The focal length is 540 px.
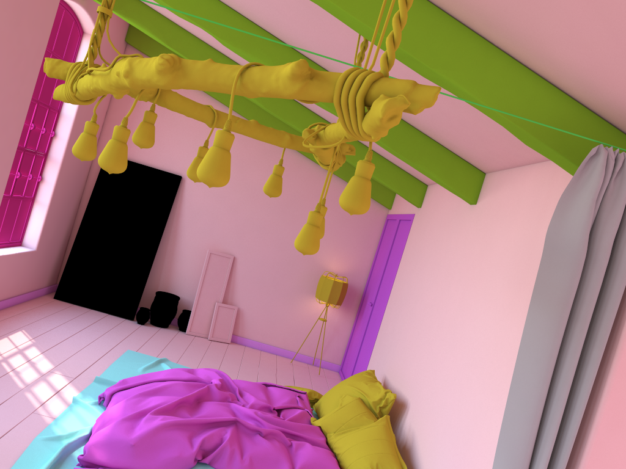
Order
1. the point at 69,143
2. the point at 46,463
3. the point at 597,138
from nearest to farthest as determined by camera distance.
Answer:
the point at 597,138
the point at 46,463
the point at 69,143

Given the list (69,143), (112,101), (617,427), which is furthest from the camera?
(112,101)

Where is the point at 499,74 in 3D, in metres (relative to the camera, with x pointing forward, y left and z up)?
(2.64, -0.91, 0.81)

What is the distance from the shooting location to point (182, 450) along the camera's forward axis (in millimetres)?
3761

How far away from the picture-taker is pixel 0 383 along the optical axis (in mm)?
4605

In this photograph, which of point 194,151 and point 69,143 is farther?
point 194,151

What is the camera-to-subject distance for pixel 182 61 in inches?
67.8

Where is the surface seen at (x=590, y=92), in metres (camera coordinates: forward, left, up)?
(2.54, -1.30, 0.70)

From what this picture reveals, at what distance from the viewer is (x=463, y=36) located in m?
2.62

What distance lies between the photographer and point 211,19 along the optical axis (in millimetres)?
4489

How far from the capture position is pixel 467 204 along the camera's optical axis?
4917mm

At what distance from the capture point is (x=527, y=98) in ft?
8.70

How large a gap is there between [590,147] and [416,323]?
3.00m

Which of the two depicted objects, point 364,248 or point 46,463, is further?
point 364,248

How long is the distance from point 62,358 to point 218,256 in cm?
296

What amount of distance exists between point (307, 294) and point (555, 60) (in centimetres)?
625

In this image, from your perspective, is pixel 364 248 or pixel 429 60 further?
pixel 364 248

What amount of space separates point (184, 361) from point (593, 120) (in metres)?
5.42

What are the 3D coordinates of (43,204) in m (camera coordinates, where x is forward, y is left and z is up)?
(7.04, 3.50, 0.47)

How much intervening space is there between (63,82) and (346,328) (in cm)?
524

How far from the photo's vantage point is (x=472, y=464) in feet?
11.1

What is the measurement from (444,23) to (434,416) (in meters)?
2.91

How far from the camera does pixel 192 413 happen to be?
431 cm
